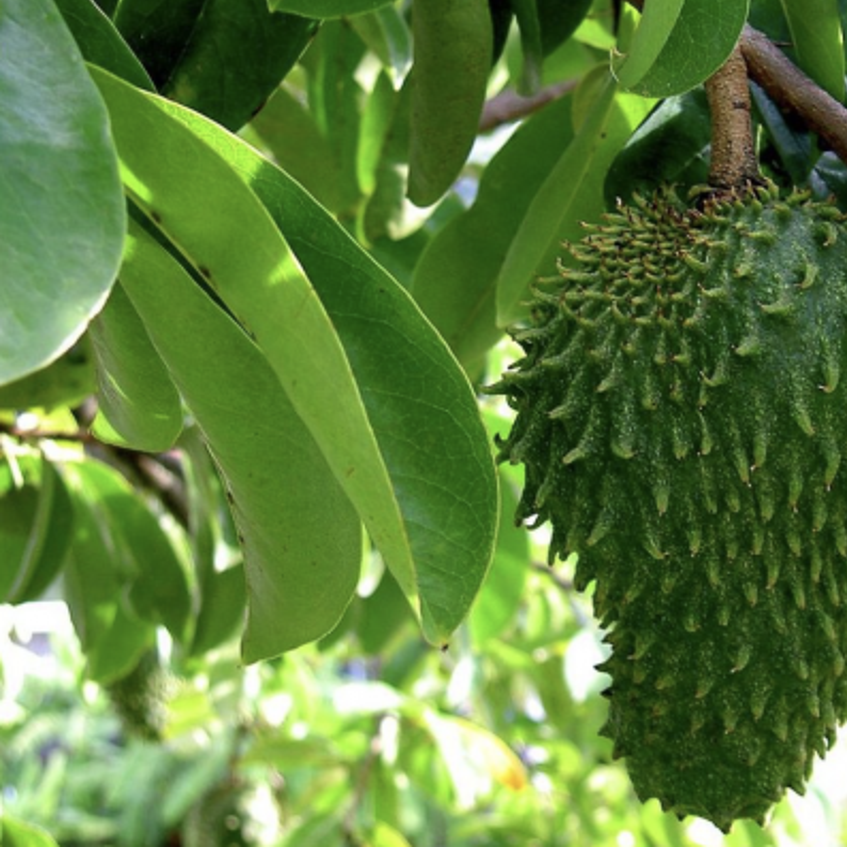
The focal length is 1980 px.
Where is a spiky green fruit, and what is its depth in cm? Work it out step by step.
Pixel: (730, 476)
Edges: (717, 201), (743, 816)
Size in pixels = √((743 − 717)² + (816 − 201)²) = 616 px
Real size ≈ 17.6 cm
Distance from the camera = focal length × real size / size in pixels = 1980 × 17.6 / 616 = 56.6 cm
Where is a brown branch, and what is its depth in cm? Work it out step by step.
Pixel: (730, 126)
Edges: (730, 54), (734, 186)
Size in pixels = √((734 − 730)² + (186 − 54)²) = 132 px
Real size ≈ 3.9 cm
Distance from the camera = focal length × real size / size in pixels = 1980 × 3.9 / 132 = 58.5 cm
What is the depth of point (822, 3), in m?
0.578
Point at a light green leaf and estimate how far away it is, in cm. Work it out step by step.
Pixel: (329, 346)
Edges: (107, 77), (483, 572)
Size in pixels = √((483 − 107)² + (572 − 77)²) = 622 px
Real size ≈ 15.2 cm
Distance from the camera = focal length × real size / size in pixels = 1980 × 15.2 / 622 = 48.4 cm
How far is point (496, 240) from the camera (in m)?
0.730
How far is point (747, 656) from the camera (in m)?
0.564
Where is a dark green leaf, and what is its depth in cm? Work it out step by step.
Pixel: (254, 459)
Edges: (139, 229), (327, 630)
Size in pixels = √((327 − 139)² + (630 − 229)²) = 443 px
Real size ≈ 11.3 cm
Distance from the camera = focal length × real size / size in pixels = 1980 × 11.3 / 443 = 50.5 cm
